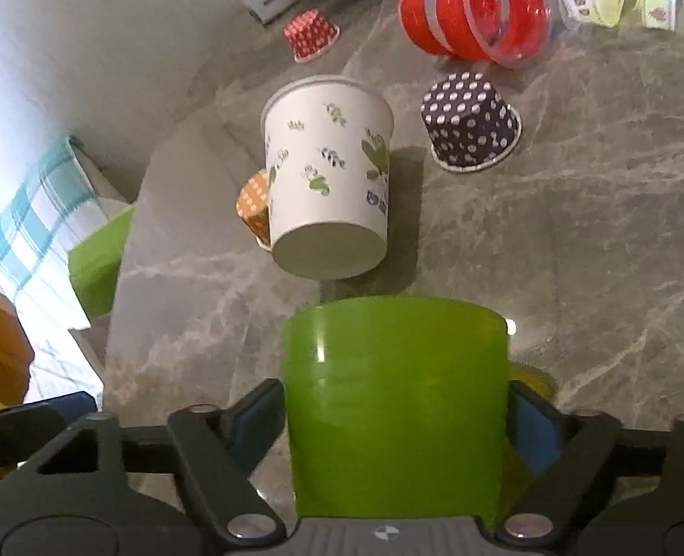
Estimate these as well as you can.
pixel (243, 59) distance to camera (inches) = 20
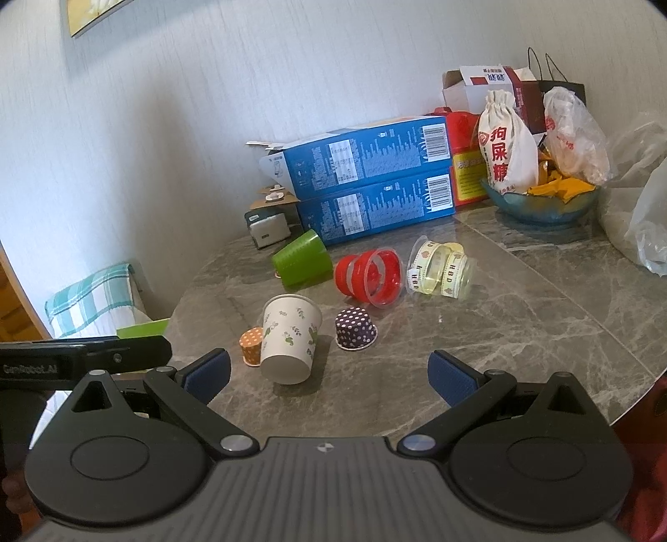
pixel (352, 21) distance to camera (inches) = 24
